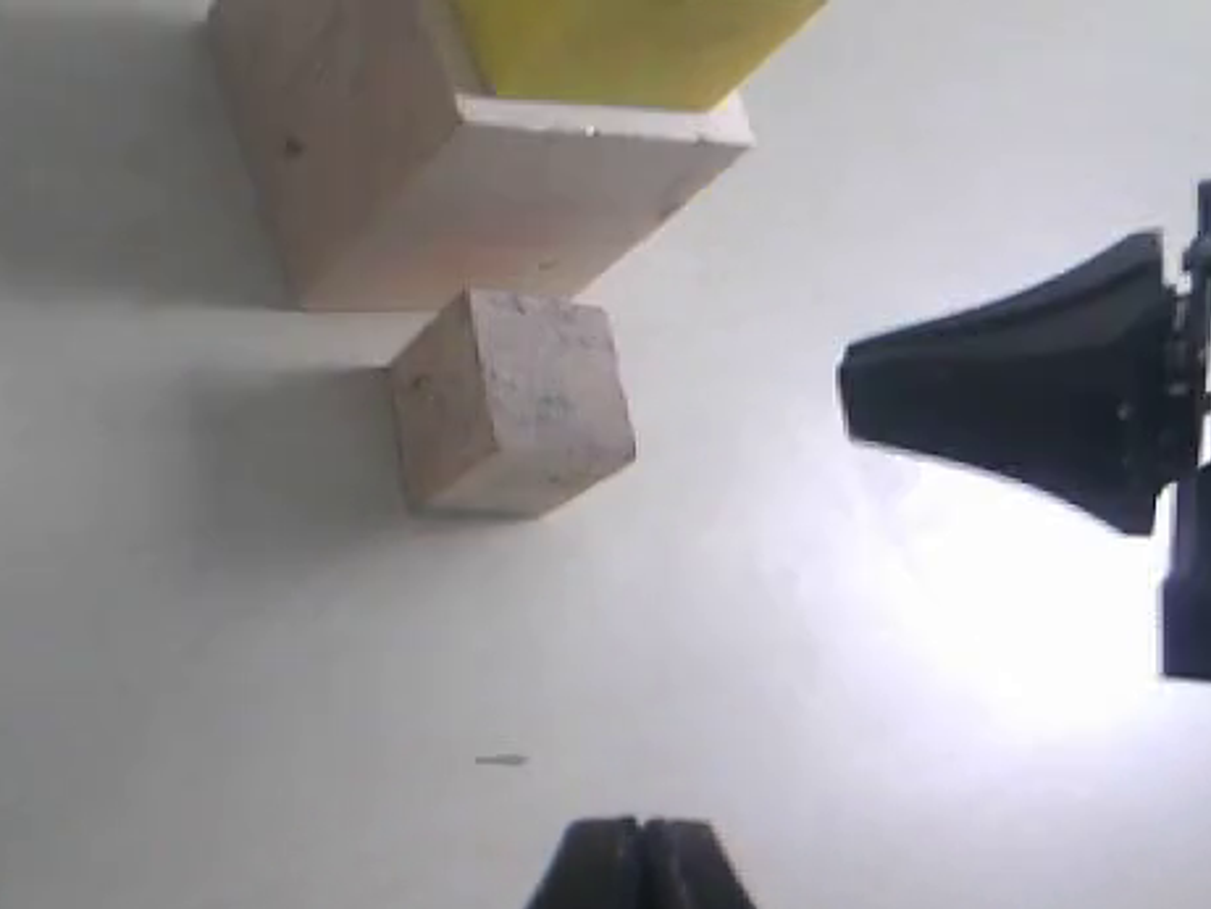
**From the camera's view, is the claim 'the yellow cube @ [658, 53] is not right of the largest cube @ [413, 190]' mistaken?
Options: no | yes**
yes

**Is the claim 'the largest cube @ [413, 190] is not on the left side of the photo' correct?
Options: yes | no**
no

